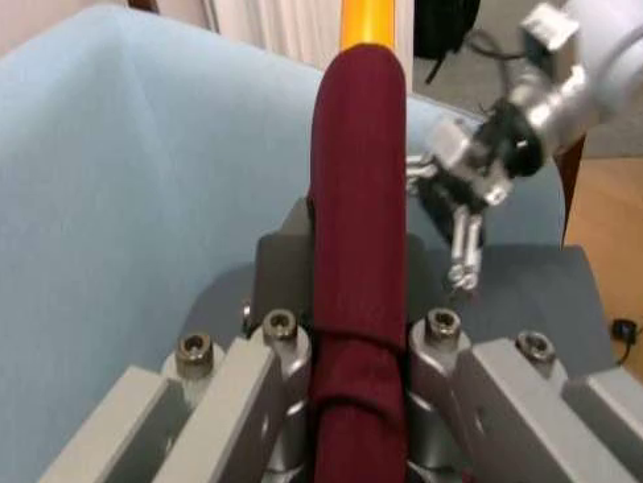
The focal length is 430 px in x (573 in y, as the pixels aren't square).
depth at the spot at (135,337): 616 mm
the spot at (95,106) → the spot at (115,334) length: 237 mm
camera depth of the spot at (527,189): 625 mm
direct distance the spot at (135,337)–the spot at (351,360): 597 mm
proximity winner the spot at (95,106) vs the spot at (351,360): The spot at (351,360)
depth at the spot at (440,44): 1906 mm
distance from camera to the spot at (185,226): 719 mm
